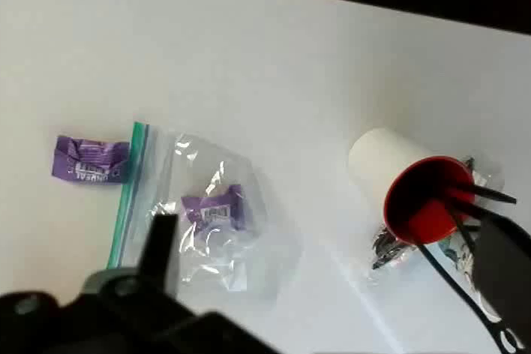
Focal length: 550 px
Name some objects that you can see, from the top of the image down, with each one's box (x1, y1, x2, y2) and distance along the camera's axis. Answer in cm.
- clear plastic zip bag: [108, 123, 300, 296]; 59.3 cm
- red and white cup: [348, 128, 475, 244]; 55.1 cm
- purple candy wrapper: [52, 135, 130, 184]; 52.3 cm
- purple candy wrapper: [181, 184, 244, 232]; 56.5 cm

